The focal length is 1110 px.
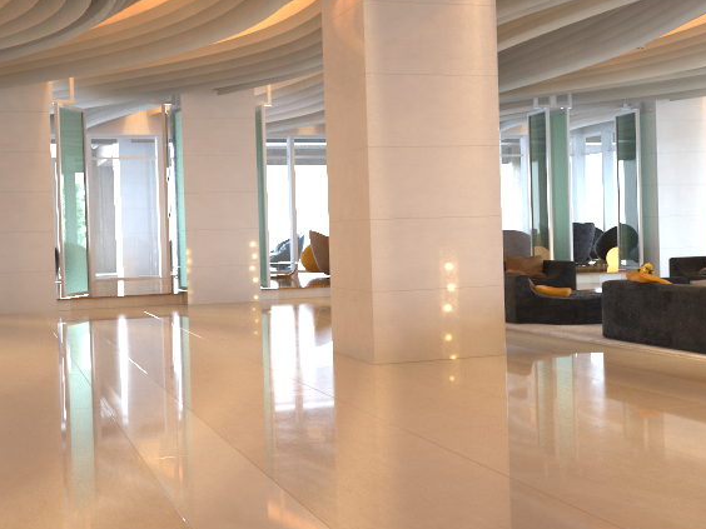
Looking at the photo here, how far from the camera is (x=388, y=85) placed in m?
9.54

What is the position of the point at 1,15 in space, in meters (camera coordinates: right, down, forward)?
(-4.04, -2.87, 12.93)

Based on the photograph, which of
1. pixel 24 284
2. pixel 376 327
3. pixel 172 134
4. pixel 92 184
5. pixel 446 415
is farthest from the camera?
pixel 92 184

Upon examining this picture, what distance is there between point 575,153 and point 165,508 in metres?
25.8

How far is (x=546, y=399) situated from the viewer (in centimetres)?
732

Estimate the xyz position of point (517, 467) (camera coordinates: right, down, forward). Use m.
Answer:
(0.79, 0.97, 5.31)

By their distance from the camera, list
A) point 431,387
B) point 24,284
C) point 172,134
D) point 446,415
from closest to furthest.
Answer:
point 446,415 → point 431,387 → point 24,284 → point 172,134

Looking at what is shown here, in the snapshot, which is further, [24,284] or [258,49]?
[24,284]

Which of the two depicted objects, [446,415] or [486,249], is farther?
[486,249]

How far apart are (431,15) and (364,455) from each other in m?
5.08

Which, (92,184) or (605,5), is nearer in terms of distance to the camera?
(605,5)

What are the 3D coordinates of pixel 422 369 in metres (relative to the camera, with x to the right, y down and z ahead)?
(0.57, 0.86, 9.11)

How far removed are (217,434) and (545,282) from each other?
11.0 m

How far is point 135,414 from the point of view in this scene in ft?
24.0

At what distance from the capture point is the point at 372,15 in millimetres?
9488

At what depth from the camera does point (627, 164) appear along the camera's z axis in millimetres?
22105

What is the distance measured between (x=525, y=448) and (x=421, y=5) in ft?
16.5

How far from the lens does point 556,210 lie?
70.9 feet

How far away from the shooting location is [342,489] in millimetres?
4989

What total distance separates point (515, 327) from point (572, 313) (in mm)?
666

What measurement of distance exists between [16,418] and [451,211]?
13.6 ft

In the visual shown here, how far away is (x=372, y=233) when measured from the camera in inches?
375

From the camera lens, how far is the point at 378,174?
9.53 m
